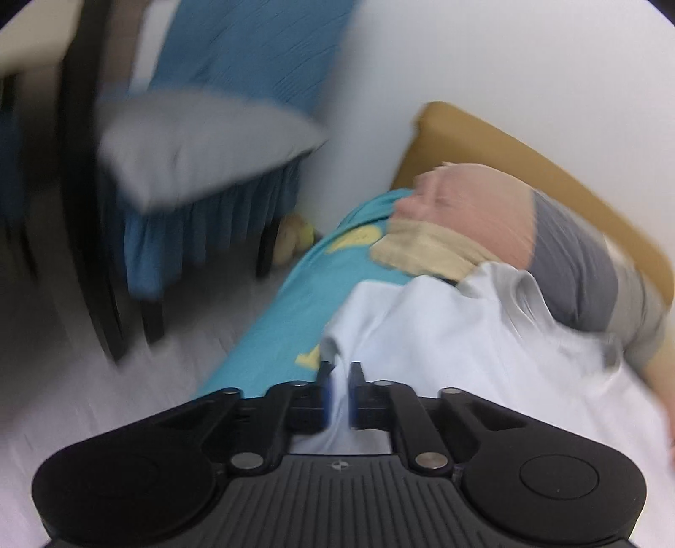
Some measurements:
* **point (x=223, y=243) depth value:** 580 mm
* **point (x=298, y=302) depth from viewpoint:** 273 mm
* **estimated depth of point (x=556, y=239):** 317 mm
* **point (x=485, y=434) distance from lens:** 68 mm
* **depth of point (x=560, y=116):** 534 mm
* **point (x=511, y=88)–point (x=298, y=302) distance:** 735 mm
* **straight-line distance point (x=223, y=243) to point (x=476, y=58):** 737 mm
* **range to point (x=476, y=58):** 552 mm
